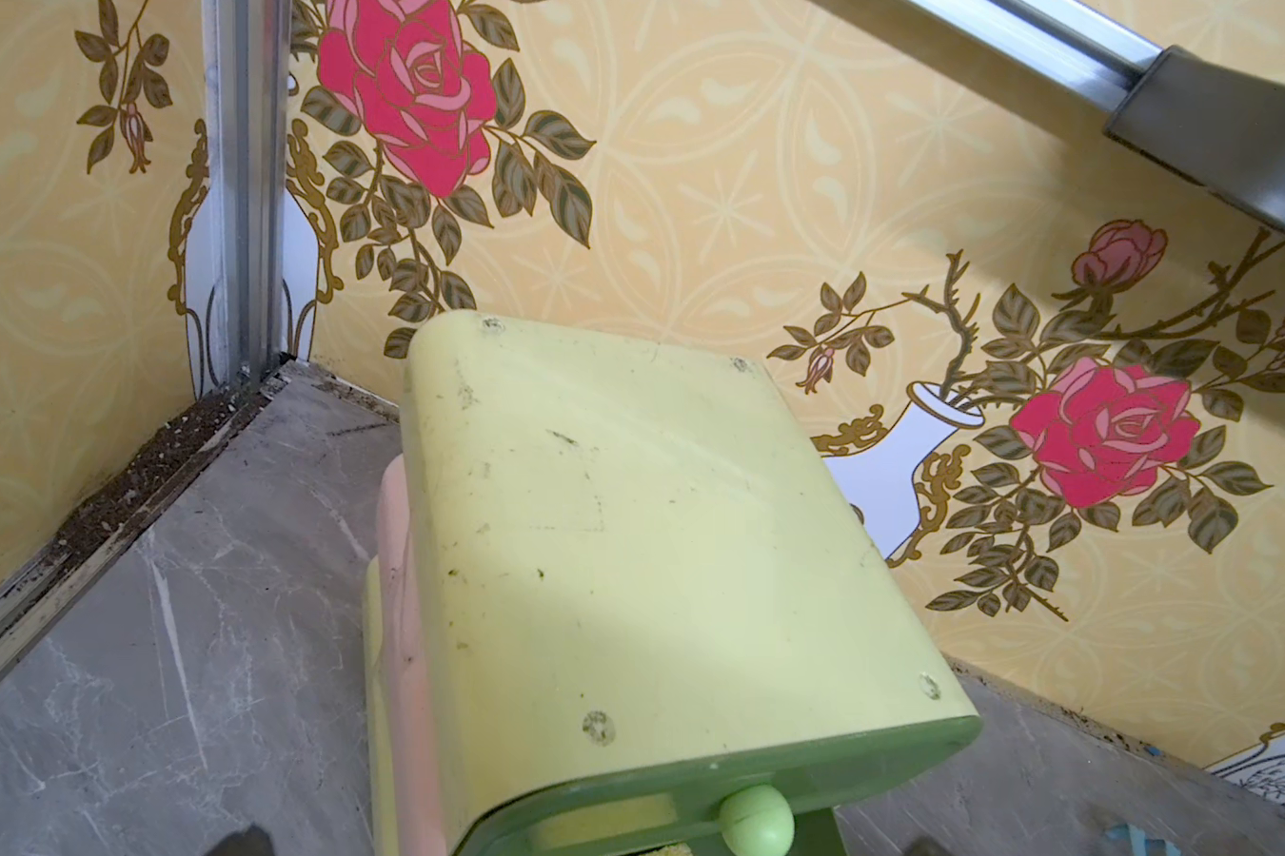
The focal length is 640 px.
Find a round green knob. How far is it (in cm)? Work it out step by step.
Position in the image: (756, 818)
Edge pixels: (724, 838), (793, 815)
Size in pixels = √((793 - 724)² + (838 - 815)²) = 73 px
Physical size ≈ 2.4 cm
Depth = focal length · physical size / size in pixels = 640 · 2.4 / 73 = 21.0 cm
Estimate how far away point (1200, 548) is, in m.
0.515
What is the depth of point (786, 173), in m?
0.417
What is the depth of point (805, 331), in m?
0.476
